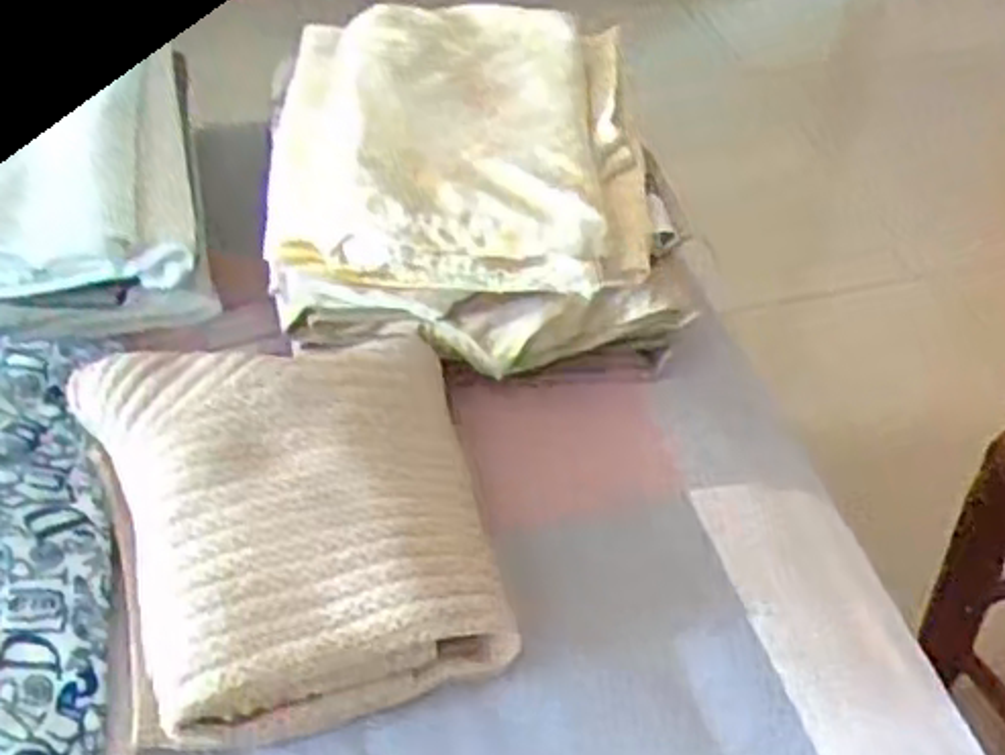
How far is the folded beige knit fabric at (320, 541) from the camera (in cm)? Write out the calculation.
Opposite edges: (237, 353), (311, 735)
Real span ≈ 20.4 cm
Span in the image = √((311 - 237)² + (735 - 353)²) = 389 px
Focal length ≈ 1200 px
Depth = focal length · real span / span in the image = 1200 · 20.4 / 389 = 62.9 cm
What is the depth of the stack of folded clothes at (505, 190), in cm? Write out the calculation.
Opposite edges: (263, 233), (673, 233)
Real span ≈ 27.2 cm
Span in the image = 673 - 263 = 410 px
Depth = focal length · real span / span in the image = 1200 · 27.2 / 410 = 79.6 cm
